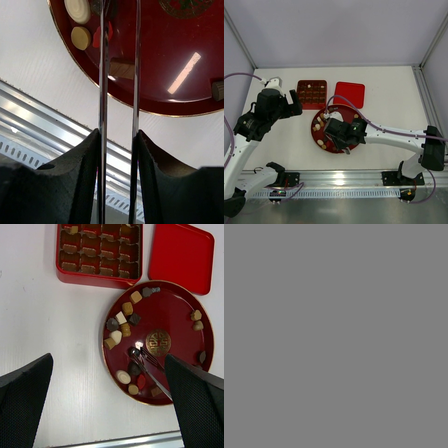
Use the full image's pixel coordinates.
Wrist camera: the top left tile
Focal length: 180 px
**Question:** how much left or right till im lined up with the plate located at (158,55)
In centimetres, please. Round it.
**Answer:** right 5

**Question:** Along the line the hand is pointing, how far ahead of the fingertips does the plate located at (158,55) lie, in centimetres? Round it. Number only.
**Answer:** 12

